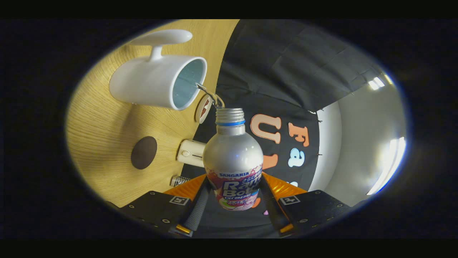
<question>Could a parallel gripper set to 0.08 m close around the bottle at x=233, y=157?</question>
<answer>yes</answer>
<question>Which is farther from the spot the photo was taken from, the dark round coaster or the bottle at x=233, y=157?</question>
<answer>dark round coaster</answer>
